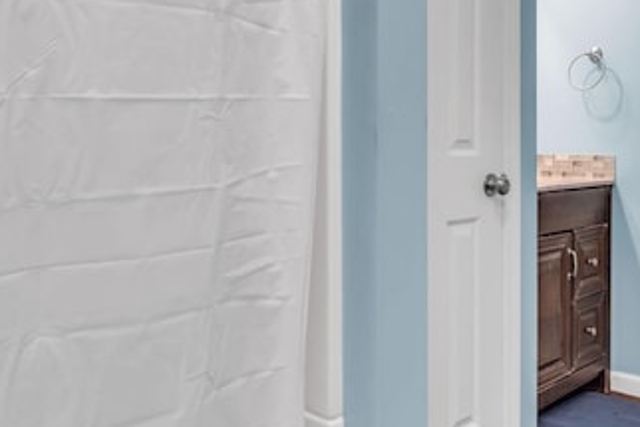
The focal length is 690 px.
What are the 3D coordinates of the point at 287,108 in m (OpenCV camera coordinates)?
(-0.03, -0.10, 0.63)

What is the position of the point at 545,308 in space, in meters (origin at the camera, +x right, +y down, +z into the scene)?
(0.81, 0.34, 2.41)

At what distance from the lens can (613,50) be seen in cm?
270

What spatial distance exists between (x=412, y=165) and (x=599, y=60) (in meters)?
2.21

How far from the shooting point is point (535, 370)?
224 cm

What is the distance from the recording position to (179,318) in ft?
1.91

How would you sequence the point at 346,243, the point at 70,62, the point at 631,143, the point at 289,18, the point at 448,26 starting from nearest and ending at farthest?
the point at 70,62
the point at 289,18
the point at 346,243
the point at 448,26
the point at 631,143

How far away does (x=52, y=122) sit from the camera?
50 cm

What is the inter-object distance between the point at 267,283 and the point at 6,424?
22cm

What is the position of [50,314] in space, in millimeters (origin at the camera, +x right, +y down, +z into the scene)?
(-179, 67, 517)

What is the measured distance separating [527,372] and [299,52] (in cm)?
185

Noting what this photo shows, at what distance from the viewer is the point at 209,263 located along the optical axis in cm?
60

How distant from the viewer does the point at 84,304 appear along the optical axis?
531 mm

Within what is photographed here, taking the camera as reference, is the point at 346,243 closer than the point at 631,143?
Yes

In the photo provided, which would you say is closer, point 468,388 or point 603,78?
point 468,388

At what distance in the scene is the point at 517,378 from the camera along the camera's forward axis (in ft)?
7.05

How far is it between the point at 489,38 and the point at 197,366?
164 cm

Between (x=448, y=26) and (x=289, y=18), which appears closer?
(x=289, y=18)

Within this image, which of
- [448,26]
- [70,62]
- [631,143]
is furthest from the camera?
[631,143]

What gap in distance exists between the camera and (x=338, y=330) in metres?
0.70

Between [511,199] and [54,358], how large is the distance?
1.75 meters

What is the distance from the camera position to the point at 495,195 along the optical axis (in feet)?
6.70

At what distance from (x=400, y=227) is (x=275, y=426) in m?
0.33
